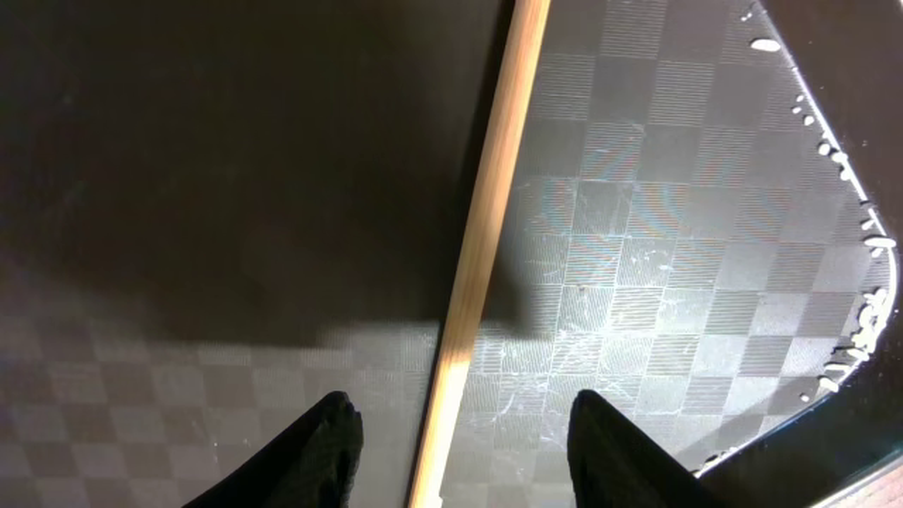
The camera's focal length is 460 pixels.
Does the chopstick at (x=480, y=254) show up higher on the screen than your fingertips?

Yes.

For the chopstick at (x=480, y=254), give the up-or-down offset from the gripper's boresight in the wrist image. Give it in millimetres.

Around 28 mm up, I think.

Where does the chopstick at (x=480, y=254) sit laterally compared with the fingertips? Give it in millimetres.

Roughly 6 mm to the right.

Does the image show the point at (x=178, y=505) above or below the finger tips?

In the image, the point at (x=178, y=505) is below the finger tips.

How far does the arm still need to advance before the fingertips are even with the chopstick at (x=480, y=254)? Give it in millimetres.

Approximately 20 mm.

